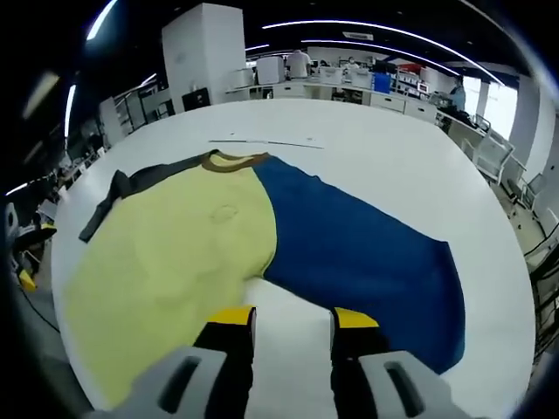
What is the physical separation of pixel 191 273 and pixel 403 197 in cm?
27.5

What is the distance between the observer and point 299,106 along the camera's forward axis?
62.1cm

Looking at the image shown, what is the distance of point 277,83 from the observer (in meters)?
1.768

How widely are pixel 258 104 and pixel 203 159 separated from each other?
582 millimetres

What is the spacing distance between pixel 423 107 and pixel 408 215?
2.120m

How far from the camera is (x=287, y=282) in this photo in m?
0.144

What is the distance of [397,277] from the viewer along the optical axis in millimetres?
140

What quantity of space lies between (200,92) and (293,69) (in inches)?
86.68

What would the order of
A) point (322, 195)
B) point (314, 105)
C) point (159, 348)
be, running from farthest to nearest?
point (314, 105), point (322, 195), point (159, 348)

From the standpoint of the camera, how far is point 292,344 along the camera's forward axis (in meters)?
0.115

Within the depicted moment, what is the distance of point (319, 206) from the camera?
206 mm

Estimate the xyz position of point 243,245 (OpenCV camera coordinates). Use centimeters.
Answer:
(-4.4, 2.1, 16.9)

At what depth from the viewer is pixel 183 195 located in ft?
0.795

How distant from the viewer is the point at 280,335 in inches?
4.71

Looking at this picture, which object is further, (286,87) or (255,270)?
(286,87)

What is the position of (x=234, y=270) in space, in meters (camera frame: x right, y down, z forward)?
(-0.048, 0.041, 0.153)
